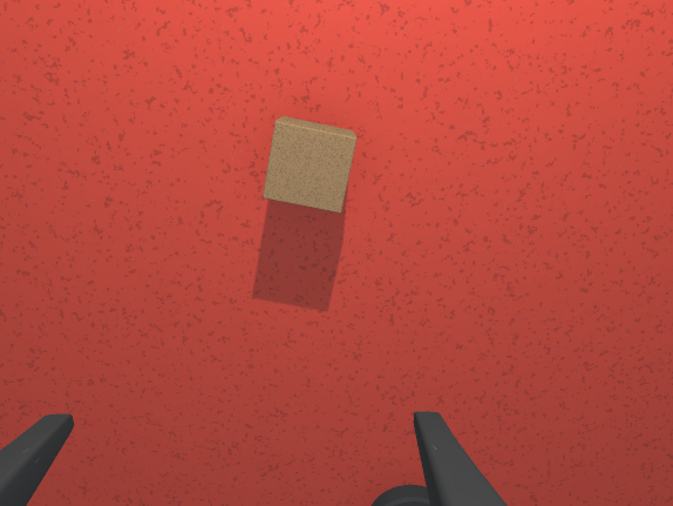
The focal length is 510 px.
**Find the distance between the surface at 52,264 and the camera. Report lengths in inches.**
about 18.3 inches

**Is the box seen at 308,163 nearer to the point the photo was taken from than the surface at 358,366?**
yep

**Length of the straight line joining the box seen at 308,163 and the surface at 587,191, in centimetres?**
about 25.7 centimetres

